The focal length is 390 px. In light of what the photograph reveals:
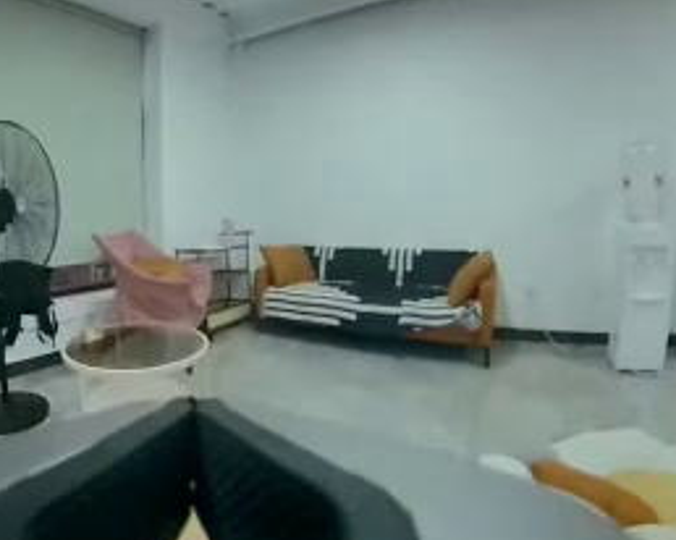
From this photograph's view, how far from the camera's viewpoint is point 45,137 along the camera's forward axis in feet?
6.654

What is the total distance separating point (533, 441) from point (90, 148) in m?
3.189

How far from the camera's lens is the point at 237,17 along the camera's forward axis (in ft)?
10.834

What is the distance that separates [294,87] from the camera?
338.6 centimetres

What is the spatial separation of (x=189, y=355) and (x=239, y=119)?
2769 millimetres

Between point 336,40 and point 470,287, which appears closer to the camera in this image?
point 470,287

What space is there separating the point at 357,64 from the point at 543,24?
151.2 cm

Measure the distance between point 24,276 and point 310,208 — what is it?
2.398 m

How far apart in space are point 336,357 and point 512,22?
279.1cm

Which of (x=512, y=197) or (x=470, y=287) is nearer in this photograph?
(x=470, y=287)

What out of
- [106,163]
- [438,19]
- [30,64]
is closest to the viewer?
[30,64]

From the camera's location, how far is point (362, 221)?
3.404 meters

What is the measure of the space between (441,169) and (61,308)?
2.987 m

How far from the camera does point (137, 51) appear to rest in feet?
8.678

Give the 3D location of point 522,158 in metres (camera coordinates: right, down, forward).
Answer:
(1.397, -0.769, 2.918)

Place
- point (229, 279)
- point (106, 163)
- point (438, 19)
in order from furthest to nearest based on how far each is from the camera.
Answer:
point (229, 279) > point (438, 19) > point (106, 163)

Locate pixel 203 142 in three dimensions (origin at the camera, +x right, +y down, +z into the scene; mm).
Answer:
(-1161, -1127, 3231)

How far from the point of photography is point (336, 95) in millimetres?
3294

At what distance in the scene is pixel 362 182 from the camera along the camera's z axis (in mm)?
3350

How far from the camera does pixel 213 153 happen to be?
132.76 inches

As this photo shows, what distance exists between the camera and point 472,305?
2.546 meters

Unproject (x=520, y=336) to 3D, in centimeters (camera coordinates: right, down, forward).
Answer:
(138.4, 51.6, 310.1)

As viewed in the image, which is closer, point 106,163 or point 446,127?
point 106,163
